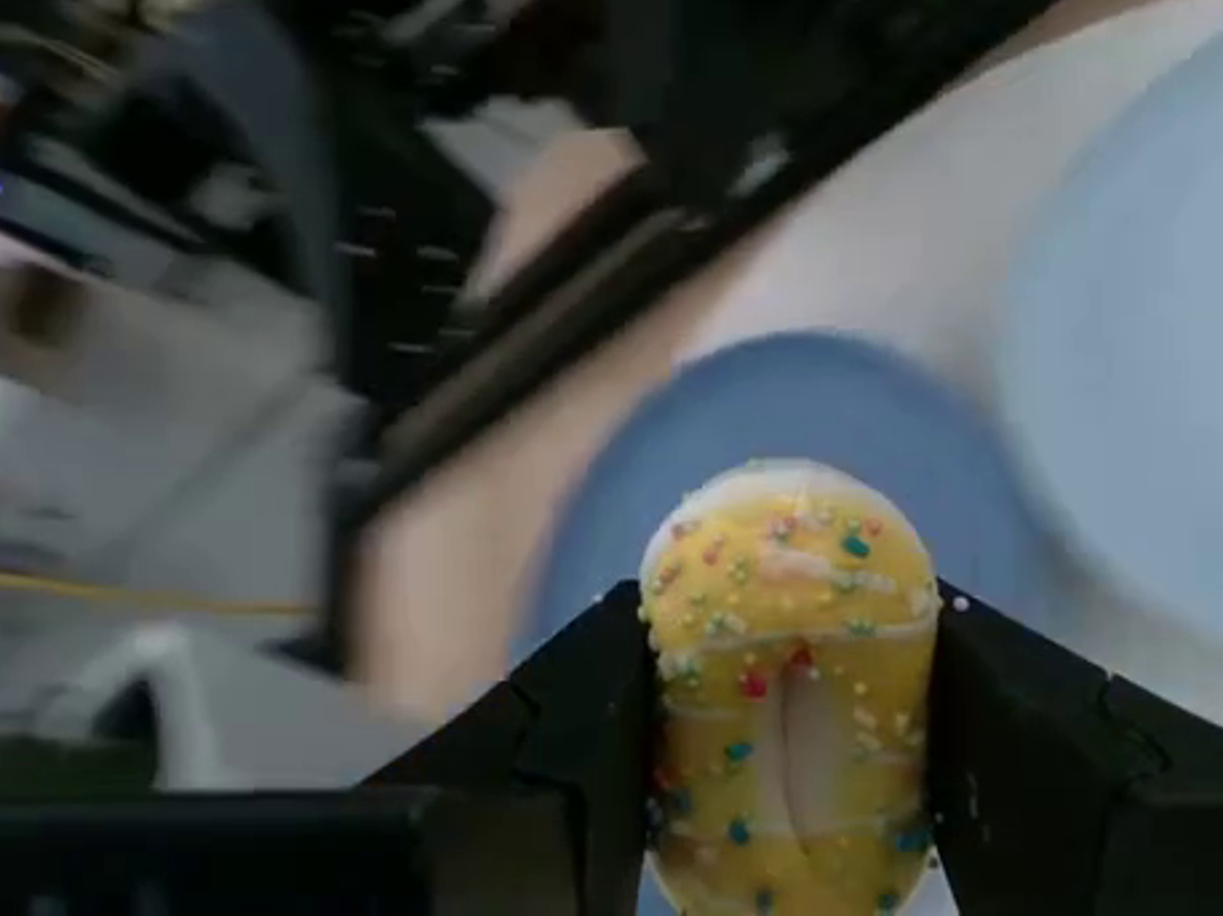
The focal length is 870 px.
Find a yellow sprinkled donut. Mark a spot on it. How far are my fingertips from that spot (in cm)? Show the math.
Where the fingertips would meet: at (768, 594), depth ≈ 11.0 cm
Yellow sprinkled donut: at (791, 674), depth ≈ 8.2 cm
Ahead = object depth − fingertip depth = 8.2 − 11.0 = -2.8 cm
Right of the fingertips ≈ 0.0 cm
Down from the fingertips ≈ 0.3 cm
Distance = √(ahead² + right² + down²) = √((-2.8)² + 0.0² + 0.3²) = 2.8 cm
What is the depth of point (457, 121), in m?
0.164
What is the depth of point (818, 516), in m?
0.088
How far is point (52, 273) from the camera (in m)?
4.400
